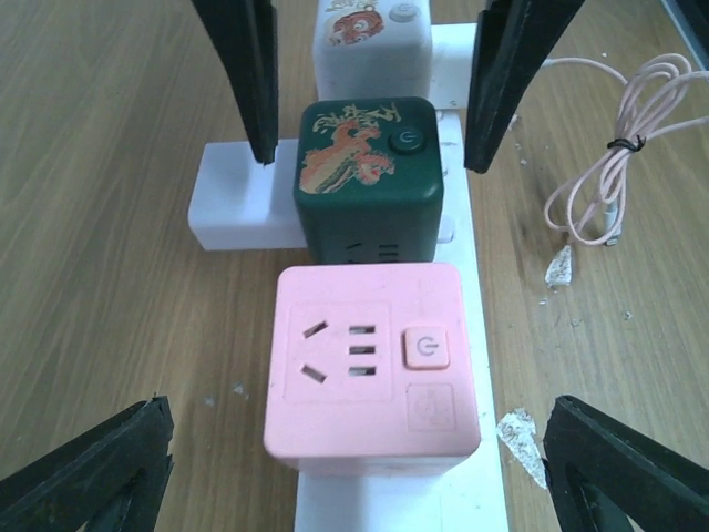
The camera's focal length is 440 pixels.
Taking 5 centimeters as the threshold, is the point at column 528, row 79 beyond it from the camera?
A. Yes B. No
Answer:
A
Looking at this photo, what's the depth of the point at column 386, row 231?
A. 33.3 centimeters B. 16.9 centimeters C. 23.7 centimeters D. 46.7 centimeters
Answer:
B
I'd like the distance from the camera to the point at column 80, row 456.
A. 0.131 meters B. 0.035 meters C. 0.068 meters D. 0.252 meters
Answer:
C
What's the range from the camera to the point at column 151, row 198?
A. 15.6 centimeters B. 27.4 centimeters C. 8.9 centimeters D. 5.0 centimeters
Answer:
B
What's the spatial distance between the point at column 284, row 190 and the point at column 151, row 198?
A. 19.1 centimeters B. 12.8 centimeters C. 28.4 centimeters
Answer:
B
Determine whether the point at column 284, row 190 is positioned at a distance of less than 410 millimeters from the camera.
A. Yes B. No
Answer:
A
